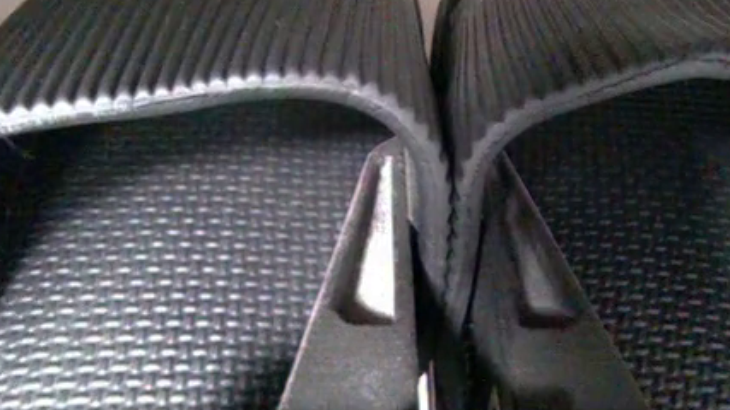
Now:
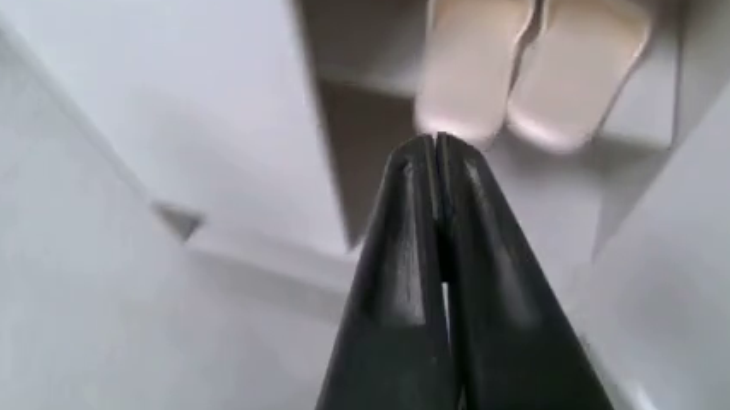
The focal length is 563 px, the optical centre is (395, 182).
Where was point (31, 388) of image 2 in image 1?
out of view
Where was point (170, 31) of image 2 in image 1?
out of view
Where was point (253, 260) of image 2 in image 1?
out of view
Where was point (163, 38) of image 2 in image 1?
out of view
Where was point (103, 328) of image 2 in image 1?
out of view
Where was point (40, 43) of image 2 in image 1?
out of view
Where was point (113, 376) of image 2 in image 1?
out of view
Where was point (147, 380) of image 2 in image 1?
out of view
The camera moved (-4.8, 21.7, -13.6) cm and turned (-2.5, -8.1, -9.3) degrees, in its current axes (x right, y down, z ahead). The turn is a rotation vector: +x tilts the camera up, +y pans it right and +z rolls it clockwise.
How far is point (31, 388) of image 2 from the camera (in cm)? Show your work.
In image 1: out of view, so can't triangulate
Estimated depth ≈ 76.7 cm
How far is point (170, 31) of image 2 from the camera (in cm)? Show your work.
In image 1: out of view, so can't triangulate
Estimated depth ≈ 38.8 cm
